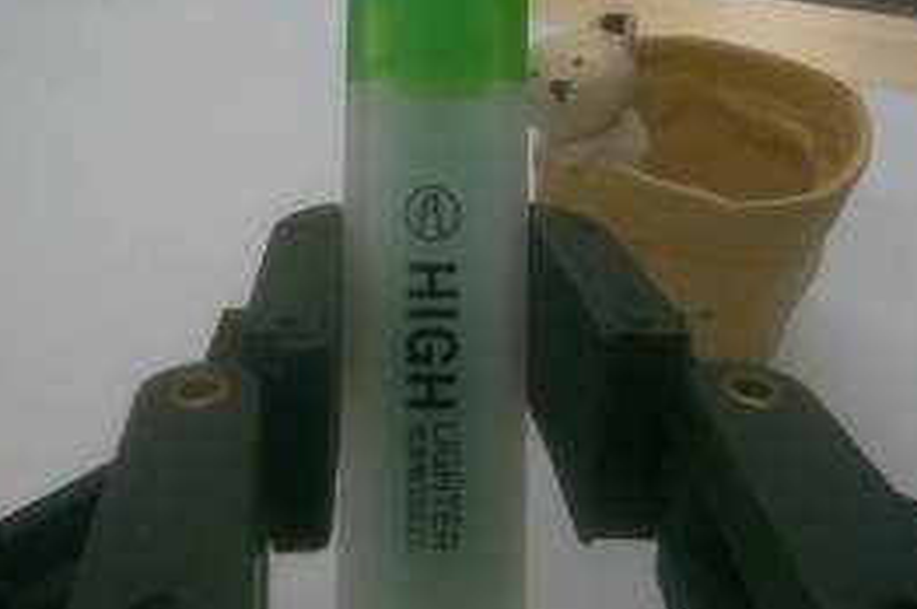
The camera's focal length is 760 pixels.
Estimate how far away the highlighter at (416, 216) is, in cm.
8.3
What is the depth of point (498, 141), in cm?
8.3
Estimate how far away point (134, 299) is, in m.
0.28
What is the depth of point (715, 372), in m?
0.07
